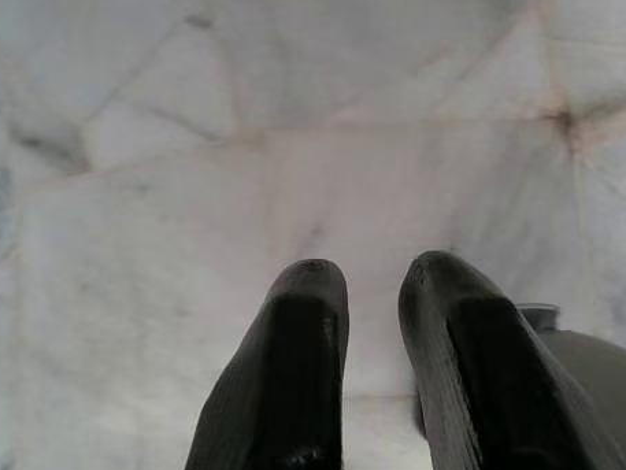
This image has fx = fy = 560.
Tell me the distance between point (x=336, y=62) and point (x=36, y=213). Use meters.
0.404

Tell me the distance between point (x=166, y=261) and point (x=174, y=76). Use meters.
0.222

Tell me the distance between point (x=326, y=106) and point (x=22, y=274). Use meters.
0.416

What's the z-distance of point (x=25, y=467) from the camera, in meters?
0.665

